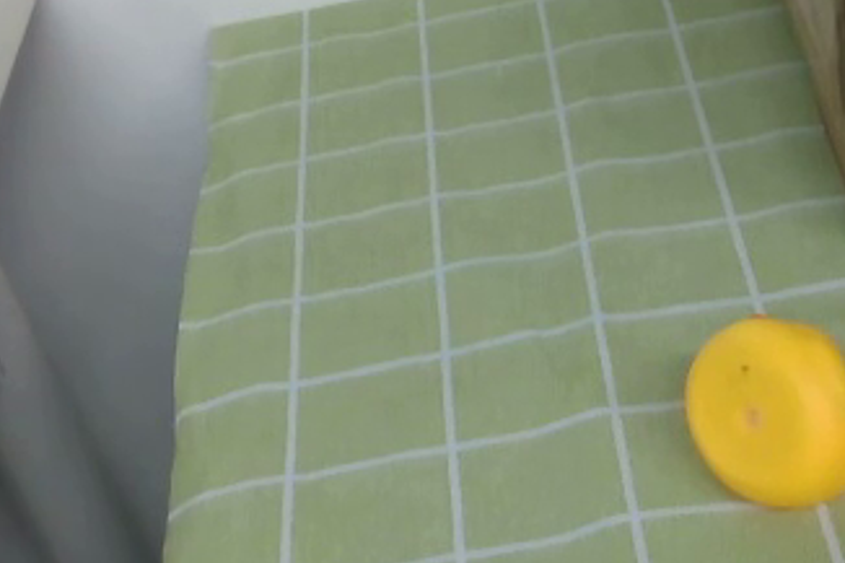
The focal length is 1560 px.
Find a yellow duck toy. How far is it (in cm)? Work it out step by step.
Position in the image: (773, 413)
Endpoints: (775, 320), (775, 507)
Apparent size = 507 − 320 = 187 px
Real size ≈ 5.0 cm
Depth = focal length × real size / apparent size = 1560 × 5.0 / 187 = 41.7 cm
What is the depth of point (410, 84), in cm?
63.5
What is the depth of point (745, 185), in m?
0.54
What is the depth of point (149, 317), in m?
0.81
